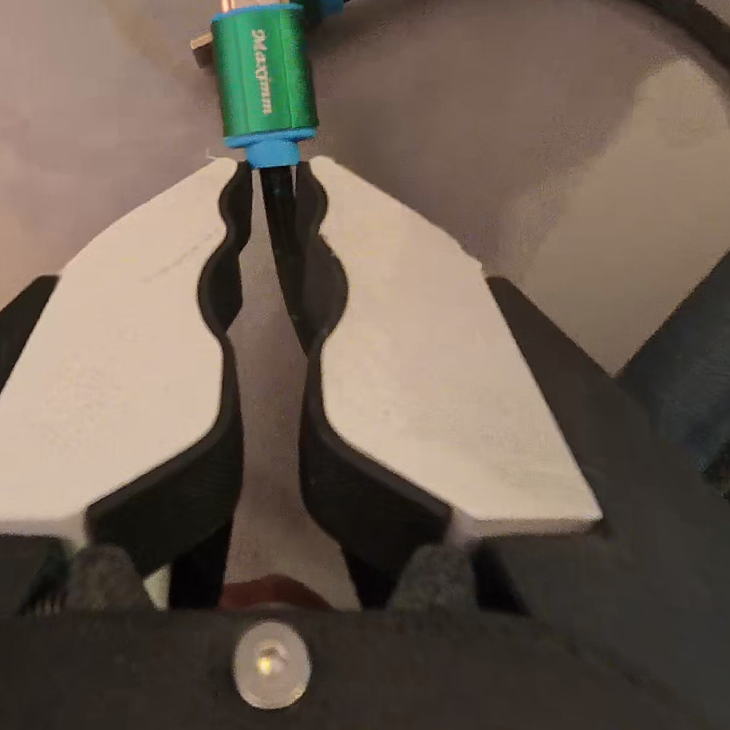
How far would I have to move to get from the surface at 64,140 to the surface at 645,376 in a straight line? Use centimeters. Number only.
18.9
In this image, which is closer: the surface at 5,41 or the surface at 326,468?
surface at 326,468
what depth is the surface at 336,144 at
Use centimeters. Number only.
17.1
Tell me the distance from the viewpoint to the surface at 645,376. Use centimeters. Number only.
22.1
